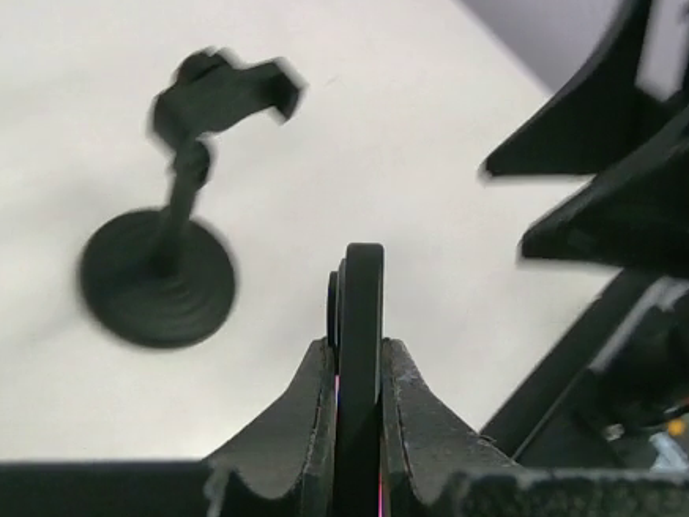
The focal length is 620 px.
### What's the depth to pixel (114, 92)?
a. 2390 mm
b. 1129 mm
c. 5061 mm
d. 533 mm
d. 533 mm

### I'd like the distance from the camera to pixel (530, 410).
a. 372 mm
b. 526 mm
b. 526 mm

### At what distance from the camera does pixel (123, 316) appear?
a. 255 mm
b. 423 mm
b. 423 mm

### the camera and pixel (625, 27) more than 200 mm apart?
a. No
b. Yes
b. Yes

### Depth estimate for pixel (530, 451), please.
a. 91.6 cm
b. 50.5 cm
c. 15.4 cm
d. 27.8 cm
b. 50.5 cm

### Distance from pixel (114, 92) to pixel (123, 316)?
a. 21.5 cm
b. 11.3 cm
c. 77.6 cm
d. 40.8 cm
a. 21.5 cm

